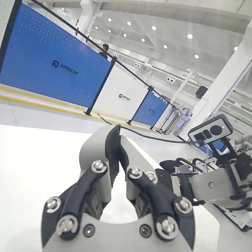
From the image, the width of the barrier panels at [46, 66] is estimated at 0.95 metres.
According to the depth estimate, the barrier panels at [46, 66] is 1.86 metres from the camera.
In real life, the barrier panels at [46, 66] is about 1.45 metres long.
